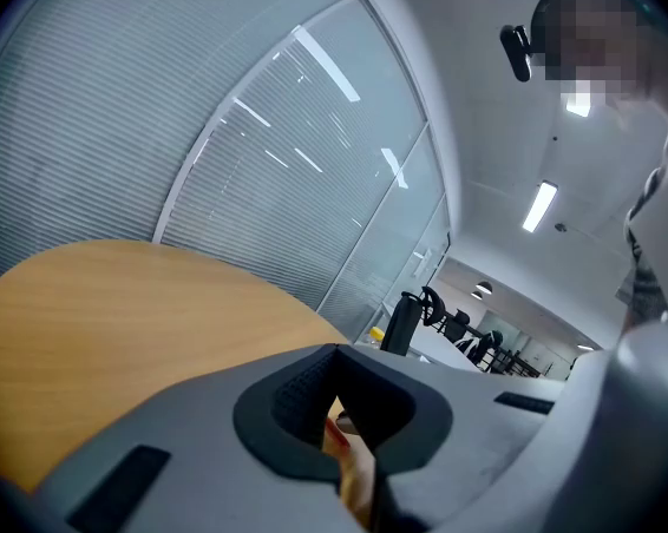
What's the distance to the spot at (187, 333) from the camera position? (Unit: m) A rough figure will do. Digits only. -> 0.31
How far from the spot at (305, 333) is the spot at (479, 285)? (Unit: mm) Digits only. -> 5112
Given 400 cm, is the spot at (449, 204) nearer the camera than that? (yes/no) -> Yes.
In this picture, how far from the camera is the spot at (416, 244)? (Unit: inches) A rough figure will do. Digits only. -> 81
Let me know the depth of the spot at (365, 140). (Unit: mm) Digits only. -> 911
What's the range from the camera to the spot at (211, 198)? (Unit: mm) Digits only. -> 603
